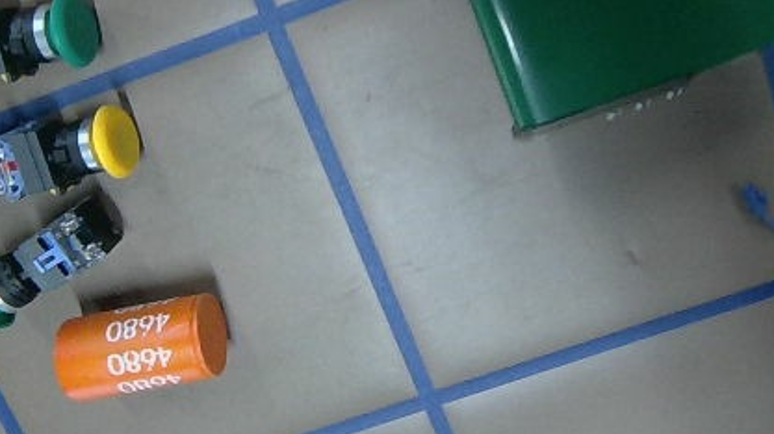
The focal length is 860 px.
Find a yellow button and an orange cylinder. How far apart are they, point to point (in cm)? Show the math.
Yellow button: pixel (114, 138), depth ≈ 42.8 cm
Orange cylinder: pixel (164, 342), depth ≈ 43.5 cm
Gap in the image plane ≈ 10.6 cm
Depth gap = 43.5 − 42.8 = 0.7 cm
Total distance = √(gap in the image plane² + depth gap²) = √(10.6² + 0.7²) = 10.6 cm
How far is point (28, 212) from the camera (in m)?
0.461
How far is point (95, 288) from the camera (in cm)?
47.3
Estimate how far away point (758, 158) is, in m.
0.458
